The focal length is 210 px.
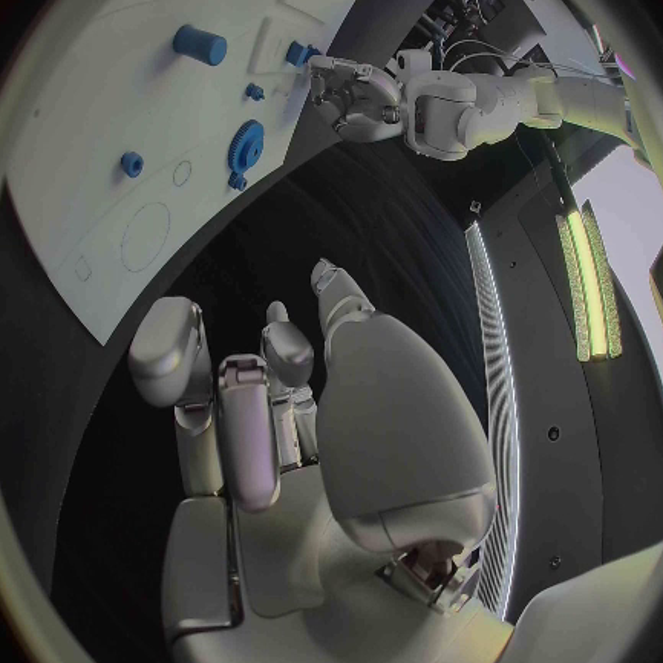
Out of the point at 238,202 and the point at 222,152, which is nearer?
the point at 222,152

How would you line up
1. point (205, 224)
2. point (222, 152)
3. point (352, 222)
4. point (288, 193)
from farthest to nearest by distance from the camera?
point (352, 222) > point (288, 193) > point (205, 224) > point (222, 152)

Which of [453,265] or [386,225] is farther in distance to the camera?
[453,265]

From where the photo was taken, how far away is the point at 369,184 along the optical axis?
4.257 ft

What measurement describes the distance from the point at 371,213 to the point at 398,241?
21.6 cm

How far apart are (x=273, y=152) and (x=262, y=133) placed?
0.306 ft

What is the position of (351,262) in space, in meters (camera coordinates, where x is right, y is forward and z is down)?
(0.082, 0.837, -0.230)

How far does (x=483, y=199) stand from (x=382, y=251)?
2.324 m

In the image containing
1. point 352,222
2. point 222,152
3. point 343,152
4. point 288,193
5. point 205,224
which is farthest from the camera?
point 343,152

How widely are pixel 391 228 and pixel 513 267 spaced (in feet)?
4.329

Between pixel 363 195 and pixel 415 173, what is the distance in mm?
1647

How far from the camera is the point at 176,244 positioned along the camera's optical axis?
205mm

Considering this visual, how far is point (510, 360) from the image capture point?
1.105 meters

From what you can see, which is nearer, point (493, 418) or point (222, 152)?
point (222, 152)

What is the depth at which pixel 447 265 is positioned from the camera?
1518mm

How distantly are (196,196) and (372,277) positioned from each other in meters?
0.768

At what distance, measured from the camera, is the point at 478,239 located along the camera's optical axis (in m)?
2.050

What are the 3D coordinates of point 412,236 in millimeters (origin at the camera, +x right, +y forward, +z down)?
(561, 1318, -535)

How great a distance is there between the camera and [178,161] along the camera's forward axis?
137mm

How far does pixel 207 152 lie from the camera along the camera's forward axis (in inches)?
6.53

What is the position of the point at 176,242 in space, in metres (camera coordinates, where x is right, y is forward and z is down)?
(-0.189, 0.204, -0.089)

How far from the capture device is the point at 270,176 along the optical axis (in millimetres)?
370

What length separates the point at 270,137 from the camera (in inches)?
10.19
